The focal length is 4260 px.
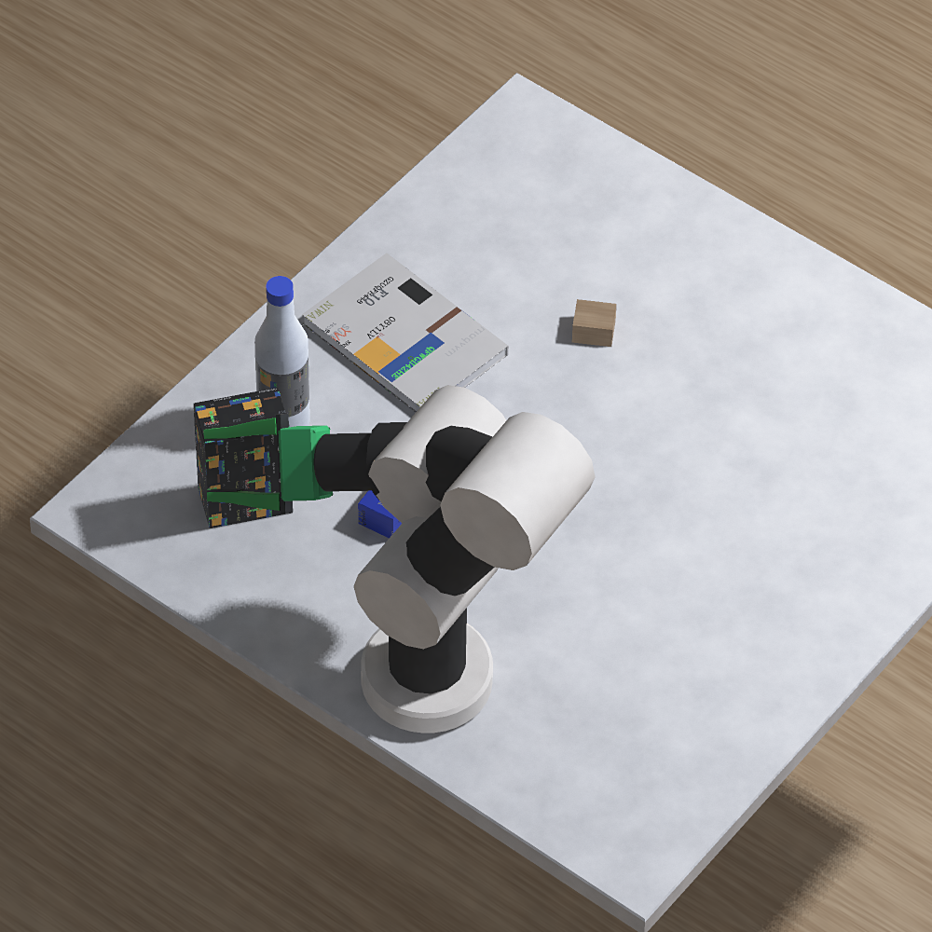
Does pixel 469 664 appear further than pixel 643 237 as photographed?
No

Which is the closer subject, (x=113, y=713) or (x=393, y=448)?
(x=393, y=448)

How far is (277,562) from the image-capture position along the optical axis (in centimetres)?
474.8

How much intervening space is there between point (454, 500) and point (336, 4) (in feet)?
7.354

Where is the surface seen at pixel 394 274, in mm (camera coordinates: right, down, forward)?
(-84, -225, 4998)

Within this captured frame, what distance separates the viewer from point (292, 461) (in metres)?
4.541

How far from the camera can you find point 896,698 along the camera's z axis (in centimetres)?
557.8

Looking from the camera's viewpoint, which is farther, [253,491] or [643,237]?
[643,237]

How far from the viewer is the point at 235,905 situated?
5.361m

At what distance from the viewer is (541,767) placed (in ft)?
15.017

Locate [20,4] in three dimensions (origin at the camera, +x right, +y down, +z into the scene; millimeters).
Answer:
(-666, -691, 6364)

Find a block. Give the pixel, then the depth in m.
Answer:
(594, 322), 4.937 m

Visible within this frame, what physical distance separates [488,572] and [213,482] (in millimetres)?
386

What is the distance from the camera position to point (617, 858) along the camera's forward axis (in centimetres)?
450.4

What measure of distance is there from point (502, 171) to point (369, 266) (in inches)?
9.18

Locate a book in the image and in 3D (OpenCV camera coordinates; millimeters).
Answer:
(404,333), at (-72, -154, 4941)

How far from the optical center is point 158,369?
591.7 cm

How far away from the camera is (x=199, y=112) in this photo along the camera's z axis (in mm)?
6229

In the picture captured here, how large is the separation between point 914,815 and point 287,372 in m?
1.178
